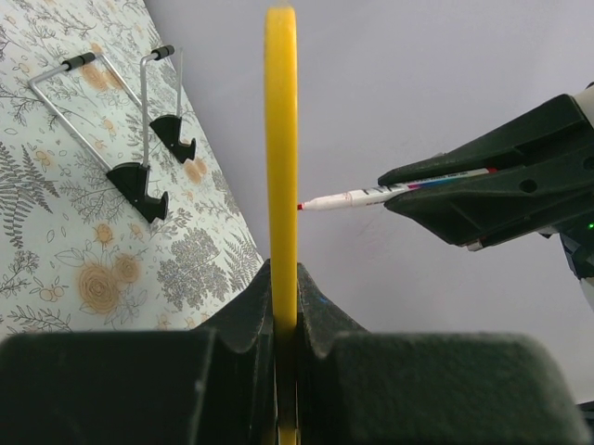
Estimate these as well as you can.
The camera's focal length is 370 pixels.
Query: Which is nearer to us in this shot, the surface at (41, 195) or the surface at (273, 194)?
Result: surface at (273, 194)
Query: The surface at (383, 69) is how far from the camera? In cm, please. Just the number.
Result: 61.5
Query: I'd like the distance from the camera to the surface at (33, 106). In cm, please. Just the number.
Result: 32.3
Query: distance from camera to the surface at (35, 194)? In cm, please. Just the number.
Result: 28.8
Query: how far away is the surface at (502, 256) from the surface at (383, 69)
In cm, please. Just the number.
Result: 38.0
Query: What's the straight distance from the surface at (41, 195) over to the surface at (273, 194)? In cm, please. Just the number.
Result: 29.8
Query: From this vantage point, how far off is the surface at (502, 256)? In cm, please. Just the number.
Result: 62.1
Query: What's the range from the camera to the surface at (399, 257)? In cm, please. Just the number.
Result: 65.8
